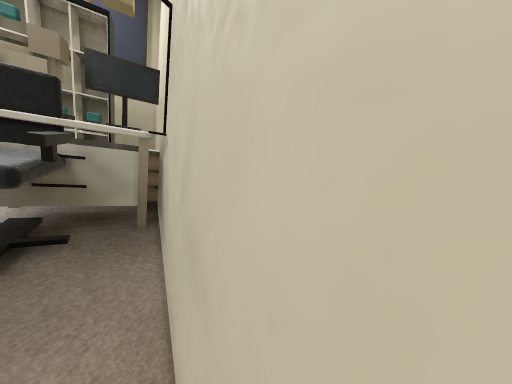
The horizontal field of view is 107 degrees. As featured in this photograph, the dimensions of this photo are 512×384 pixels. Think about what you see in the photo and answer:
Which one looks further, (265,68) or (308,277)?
(265,68)

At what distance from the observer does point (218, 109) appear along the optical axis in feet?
0.970

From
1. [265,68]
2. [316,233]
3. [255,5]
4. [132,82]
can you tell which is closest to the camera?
[316,233]

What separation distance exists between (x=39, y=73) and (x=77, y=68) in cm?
157.4

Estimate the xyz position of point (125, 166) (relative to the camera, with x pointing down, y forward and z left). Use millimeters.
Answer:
(-177, 1309, 906)

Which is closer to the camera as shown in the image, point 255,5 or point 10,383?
point 255,5

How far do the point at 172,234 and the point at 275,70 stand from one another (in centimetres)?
75.1

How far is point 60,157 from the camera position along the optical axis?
1097 mm

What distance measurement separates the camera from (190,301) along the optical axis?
432mm

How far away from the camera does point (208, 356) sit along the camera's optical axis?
0.303 m

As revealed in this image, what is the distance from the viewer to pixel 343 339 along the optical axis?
0.100 meters

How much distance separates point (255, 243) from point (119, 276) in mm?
1104

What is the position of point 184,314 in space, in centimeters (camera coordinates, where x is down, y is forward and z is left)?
(31.8, 49.0, 18.6)

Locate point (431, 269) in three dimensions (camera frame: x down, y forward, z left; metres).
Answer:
(0.029, 0.070, -0.065)

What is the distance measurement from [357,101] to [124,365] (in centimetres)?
91.9

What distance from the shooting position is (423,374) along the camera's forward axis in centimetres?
7.1

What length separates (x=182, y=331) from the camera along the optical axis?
508mm

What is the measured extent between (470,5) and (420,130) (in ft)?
0.134

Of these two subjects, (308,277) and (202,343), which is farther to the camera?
(202,343)

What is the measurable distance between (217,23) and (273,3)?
200 millimetres

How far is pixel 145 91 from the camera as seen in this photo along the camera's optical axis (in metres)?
1.617

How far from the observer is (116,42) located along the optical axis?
2819 mm

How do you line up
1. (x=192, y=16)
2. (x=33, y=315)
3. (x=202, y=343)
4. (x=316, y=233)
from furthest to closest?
(x=33, y=315)
(x=192, y=16)
(x=202, y=343)
(x=316, y=233)
